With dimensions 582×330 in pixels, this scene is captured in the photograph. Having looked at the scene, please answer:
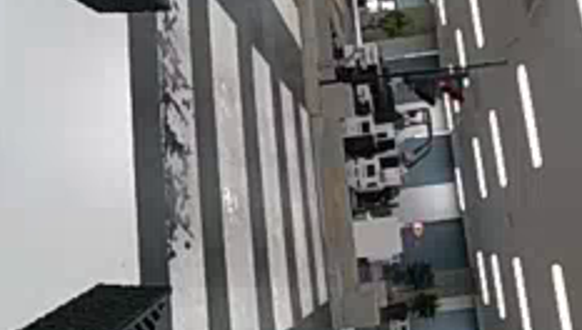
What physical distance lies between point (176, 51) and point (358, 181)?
6916mm

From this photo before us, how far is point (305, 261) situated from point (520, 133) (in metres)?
3.50

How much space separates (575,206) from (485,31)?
406.1 cm

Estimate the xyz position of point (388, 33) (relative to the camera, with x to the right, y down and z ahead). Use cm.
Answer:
(270.3, -362.5, 1464.4)

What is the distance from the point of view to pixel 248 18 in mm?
4371

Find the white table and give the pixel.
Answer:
(23, 148)

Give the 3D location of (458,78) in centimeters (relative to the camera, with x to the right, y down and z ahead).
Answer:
(207.5, -106.9, 648.4)

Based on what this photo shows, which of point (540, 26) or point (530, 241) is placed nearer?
point (540, 26)

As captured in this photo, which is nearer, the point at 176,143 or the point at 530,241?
the point at 176,143

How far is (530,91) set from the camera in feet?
20.04

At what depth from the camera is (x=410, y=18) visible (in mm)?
14391

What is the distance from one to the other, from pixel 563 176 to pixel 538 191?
1.12m

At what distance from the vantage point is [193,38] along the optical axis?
309.6 centimetres

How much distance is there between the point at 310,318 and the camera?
5.23 metres

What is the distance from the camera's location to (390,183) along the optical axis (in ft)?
32.98

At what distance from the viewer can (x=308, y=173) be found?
6.13 m

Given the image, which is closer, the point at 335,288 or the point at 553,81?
the point at 553,81

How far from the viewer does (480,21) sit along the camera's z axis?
8.44m
